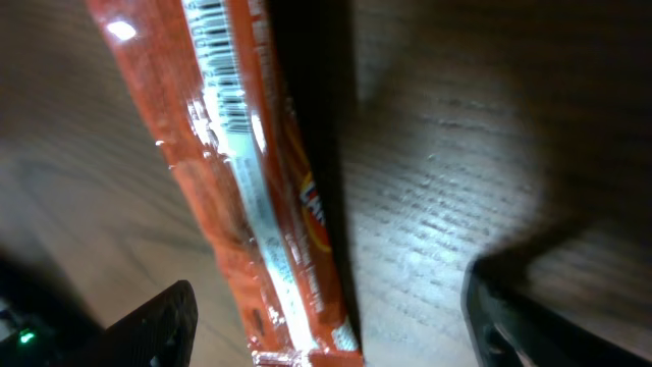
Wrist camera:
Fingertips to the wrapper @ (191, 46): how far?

2.9 inches in a straight line.

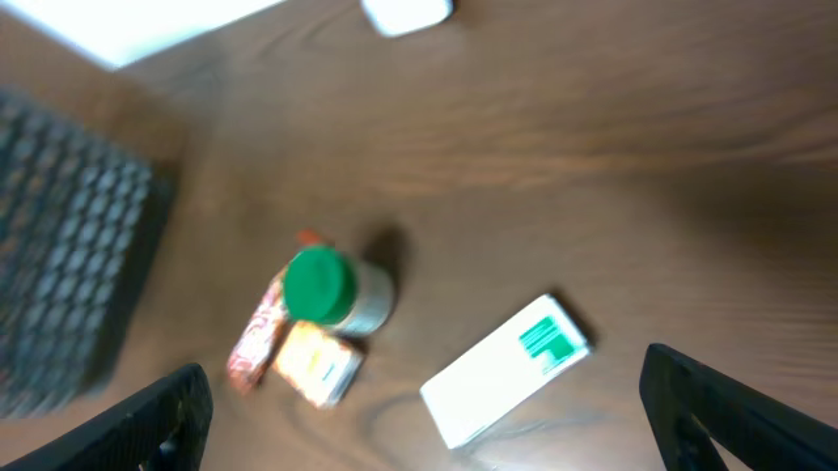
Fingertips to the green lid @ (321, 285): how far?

10.1 inches in a straight line.

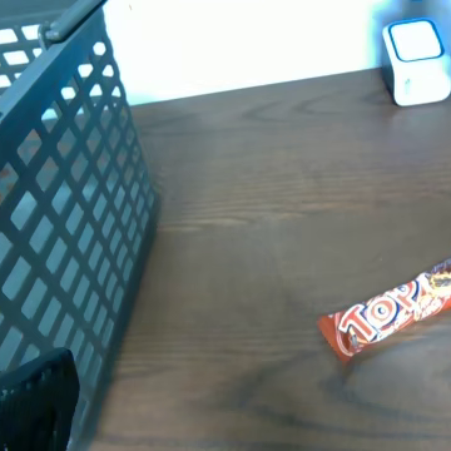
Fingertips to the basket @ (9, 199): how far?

8.4 inches in a straight line.

